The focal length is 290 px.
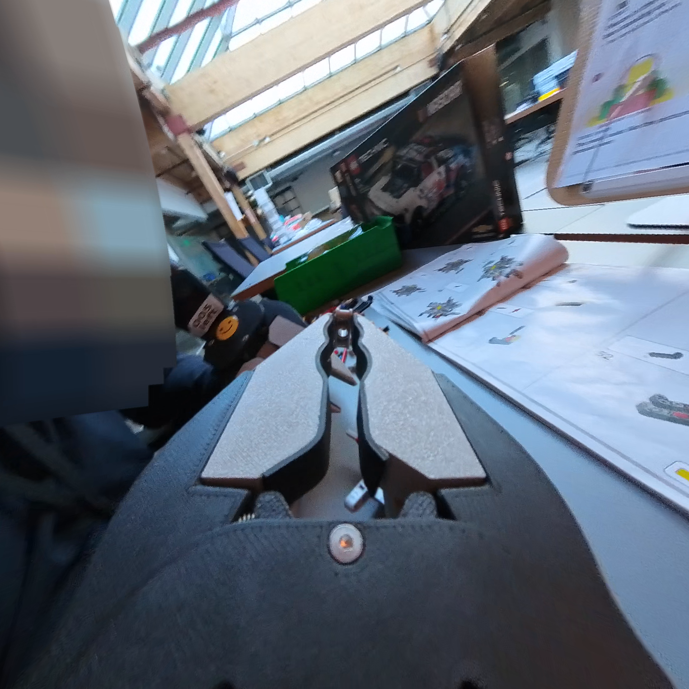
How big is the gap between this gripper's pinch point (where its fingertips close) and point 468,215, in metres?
0.505

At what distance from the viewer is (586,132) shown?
31.6cm

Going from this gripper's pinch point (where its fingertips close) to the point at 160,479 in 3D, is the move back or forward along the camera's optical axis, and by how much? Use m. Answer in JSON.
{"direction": "back", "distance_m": 0.089}

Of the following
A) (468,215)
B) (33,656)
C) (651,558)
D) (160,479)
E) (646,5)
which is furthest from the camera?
(468,215)

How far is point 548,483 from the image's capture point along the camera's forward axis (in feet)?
0.210

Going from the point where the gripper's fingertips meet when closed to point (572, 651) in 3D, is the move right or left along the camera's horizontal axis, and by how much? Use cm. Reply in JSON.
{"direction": "right", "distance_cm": 3.1}

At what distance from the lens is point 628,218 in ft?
1.213

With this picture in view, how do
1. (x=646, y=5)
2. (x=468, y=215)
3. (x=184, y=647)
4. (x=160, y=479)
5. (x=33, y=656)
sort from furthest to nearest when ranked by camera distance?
1. (x=468, y=215)
2. (x=646, y=5)
3. (x=33, y=656)
4. (x=160, y=479)
5. (x=184, y=647)

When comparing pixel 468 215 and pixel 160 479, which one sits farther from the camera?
pixel 468 215

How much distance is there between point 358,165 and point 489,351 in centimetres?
63.6

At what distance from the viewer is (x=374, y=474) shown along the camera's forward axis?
73mm

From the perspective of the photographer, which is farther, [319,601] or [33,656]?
[33,656]

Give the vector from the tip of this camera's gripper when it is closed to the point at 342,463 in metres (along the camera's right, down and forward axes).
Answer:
(-0.002, 0.113, 0.088)

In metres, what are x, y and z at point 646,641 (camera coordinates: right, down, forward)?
(0.108, 0.107, 0.104)

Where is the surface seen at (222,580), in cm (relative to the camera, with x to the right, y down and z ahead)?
(-1.9, 3.7, 4.5)

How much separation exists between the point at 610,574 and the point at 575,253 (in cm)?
35.5

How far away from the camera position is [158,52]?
4.326 m

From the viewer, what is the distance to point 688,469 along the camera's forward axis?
0.135m

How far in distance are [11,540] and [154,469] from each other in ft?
0.891

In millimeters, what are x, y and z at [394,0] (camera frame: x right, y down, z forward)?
(766, -5261, 4422)

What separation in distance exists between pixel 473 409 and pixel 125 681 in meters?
0.082

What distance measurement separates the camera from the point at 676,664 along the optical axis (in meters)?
0.097

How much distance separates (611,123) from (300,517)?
0.474 m

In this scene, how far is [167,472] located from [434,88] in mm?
609

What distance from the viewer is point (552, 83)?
351.1 centimetres

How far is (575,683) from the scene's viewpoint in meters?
0.037

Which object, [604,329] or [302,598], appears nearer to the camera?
[302,598]
